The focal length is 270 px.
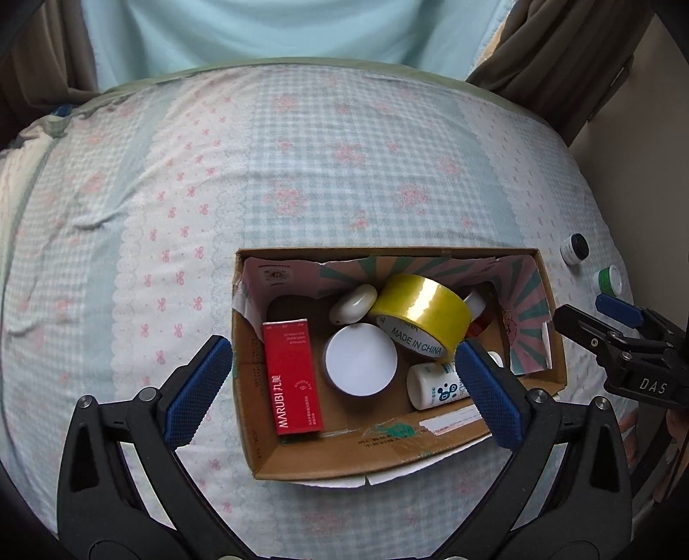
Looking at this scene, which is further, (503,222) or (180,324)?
(503,222)

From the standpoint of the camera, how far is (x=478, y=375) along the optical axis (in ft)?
0.28

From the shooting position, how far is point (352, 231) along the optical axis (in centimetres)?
32.0

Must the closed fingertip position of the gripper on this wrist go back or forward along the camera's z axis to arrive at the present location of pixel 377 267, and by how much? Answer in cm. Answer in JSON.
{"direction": "forward", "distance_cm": 10.1}

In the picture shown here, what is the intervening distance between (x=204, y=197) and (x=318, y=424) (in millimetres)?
294

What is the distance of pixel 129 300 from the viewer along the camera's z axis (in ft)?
0.78

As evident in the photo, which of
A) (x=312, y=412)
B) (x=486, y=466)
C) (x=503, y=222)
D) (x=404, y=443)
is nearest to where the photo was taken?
(x=404, y=443)

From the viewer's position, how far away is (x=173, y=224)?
28.2 cm

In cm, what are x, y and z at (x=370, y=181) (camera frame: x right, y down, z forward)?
(3.4, -11.3, 35.3)

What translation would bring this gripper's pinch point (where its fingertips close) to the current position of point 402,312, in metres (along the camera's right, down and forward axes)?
(0.046, 0.005, 0.080)

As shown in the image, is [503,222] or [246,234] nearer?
[246,234]

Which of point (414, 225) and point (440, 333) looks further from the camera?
point (414, 225)

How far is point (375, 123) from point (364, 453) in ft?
1.48

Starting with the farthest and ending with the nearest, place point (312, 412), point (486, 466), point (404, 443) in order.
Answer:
point (486, 466), point (312, 412), point (404, 443)

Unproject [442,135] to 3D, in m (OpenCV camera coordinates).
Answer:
(0.176, -0.234, 0.425)

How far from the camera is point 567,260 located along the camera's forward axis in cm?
38.0

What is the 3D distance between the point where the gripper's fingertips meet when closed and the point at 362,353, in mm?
112

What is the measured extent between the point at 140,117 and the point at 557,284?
83.3 centimetres

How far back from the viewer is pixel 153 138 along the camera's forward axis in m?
0.32

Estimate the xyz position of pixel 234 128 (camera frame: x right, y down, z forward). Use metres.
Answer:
(-0.176, -0.213, 0.352)

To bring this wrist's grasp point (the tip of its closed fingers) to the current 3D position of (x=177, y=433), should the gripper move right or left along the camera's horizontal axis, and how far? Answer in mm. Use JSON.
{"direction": "left", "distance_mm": 52}

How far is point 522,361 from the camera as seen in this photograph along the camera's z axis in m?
0.26

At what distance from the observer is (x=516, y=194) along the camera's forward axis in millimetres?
412

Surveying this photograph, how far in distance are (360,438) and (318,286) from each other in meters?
0.15

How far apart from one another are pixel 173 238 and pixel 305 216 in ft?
0.56

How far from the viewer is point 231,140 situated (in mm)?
342

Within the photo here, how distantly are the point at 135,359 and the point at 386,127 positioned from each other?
495 millimetres
